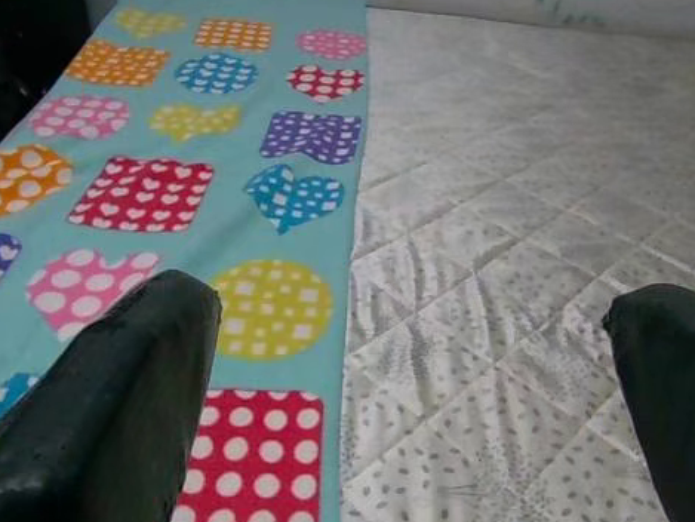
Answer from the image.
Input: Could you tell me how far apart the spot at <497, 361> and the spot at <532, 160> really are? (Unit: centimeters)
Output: 40.8 centimeters
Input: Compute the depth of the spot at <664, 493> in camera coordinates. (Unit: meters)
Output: 0.085 meters
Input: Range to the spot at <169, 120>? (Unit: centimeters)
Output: 86.6 centimeters
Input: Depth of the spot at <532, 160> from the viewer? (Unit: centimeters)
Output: 88.4 centimeters
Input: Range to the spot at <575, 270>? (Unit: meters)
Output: 0.697 meters
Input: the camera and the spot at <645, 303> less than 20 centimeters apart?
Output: yes
